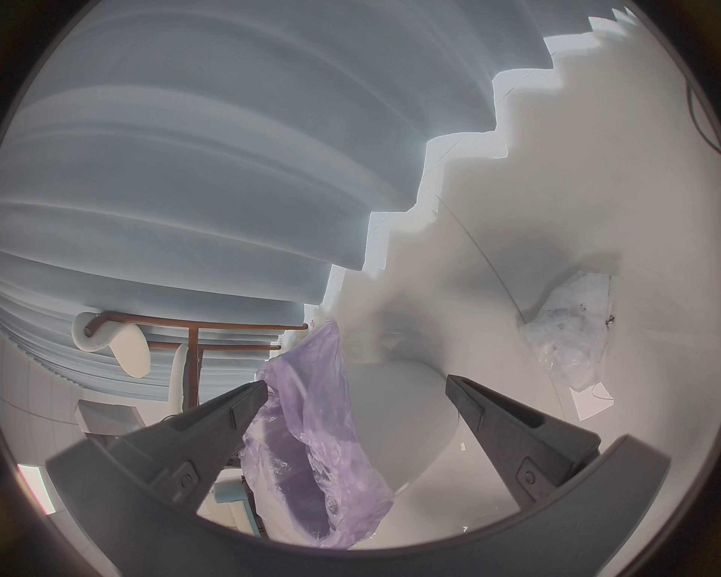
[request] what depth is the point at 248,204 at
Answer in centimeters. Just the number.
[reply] 28.3
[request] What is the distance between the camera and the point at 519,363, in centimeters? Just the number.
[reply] 20.5
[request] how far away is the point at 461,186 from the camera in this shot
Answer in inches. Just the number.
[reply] 11.7
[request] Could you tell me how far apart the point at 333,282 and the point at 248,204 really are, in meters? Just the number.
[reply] 0.347
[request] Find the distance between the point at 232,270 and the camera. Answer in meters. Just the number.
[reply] 0.411
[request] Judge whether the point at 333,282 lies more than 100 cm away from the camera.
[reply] No.
